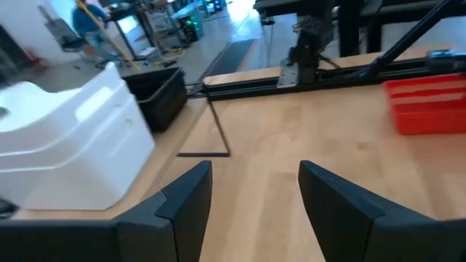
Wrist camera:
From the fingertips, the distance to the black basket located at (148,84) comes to 37.5 cm.
